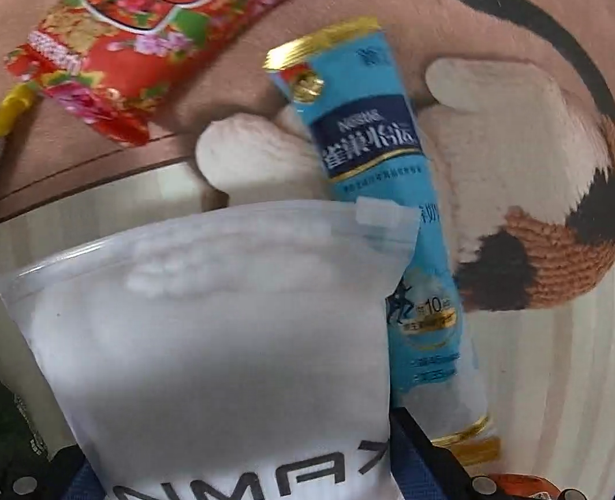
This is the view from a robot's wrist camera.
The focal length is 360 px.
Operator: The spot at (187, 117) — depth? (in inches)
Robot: ~4.5 in
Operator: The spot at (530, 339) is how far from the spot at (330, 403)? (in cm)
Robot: ~9.6 cm
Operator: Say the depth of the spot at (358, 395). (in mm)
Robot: ~83 mm
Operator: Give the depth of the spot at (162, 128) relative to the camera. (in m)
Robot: ~0.113 m
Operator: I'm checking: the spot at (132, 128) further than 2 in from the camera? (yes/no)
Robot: Yes
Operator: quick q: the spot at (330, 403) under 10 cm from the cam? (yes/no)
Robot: Yes
